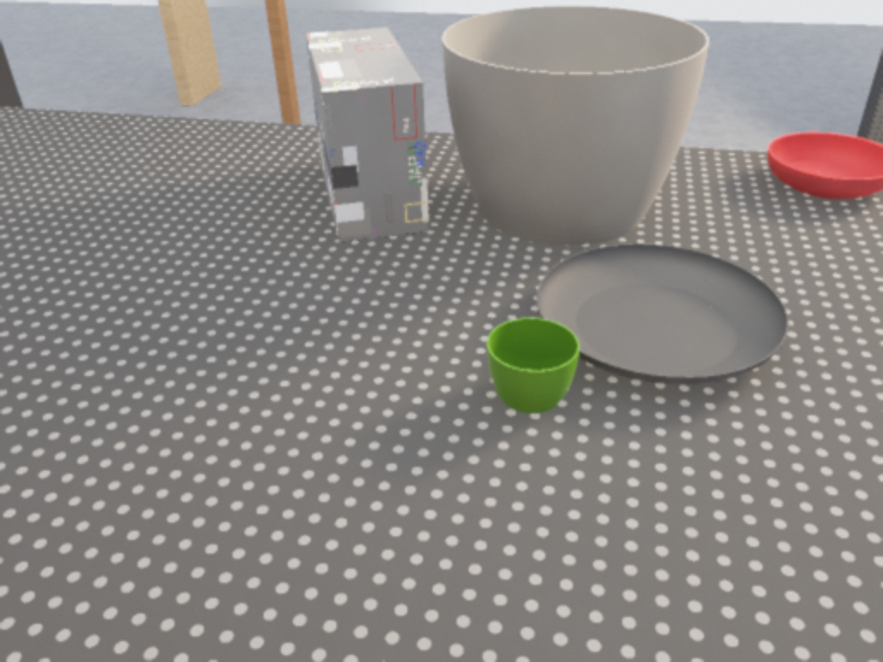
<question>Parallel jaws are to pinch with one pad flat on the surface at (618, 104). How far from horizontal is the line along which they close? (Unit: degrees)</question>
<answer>4 deg</answer>
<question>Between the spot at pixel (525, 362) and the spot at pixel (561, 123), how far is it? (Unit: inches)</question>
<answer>7 in</answer>
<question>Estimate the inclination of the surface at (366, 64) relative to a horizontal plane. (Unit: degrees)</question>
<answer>0 deg</answer>
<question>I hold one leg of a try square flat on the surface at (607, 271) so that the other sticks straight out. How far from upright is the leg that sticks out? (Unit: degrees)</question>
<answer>24 deg</answer>
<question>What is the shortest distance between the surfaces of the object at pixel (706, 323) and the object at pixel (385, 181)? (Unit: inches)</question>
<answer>5 in</answer>
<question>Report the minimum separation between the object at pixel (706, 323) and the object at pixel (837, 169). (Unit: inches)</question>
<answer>7 in</answer>
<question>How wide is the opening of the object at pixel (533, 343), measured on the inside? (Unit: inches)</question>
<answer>2 in</answer>
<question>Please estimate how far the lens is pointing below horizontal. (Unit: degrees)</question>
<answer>35 deg</answer>
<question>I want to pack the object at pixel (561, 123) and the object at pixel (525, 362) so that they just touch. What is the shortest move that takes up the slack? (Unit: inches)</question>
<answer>6 in</answer>
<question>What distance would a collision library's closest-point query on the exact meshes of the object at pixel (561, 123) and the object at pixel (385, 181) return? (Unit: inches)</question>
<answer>1 in</answer>
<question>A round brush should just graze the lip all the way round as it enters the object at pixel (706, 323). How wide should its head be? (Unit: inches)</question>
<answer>7 in</answer>
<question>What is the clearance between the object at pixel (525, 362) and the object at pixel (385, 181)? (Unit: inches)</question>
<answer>8 in</answer>
